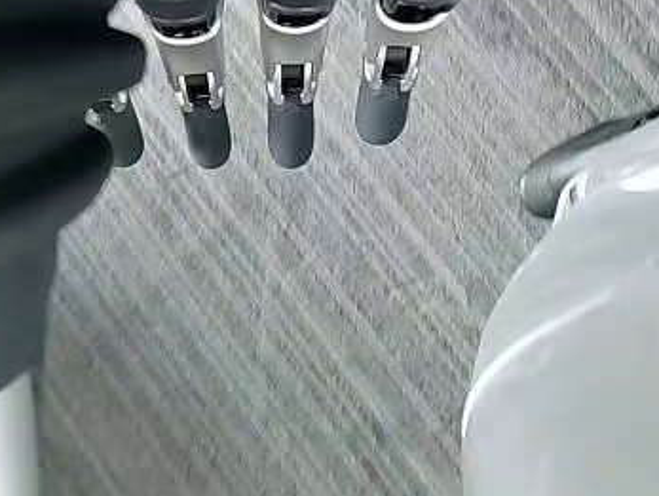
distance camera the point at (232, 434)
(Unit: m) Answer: 0.759 metres.
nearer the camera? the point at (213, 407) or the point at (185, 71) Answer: The point at (185, 71).
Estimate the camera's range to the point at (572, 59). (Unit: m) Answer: 0.579 metres.
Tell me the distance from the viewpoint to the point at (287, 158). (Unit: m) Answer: 0.217 metres.
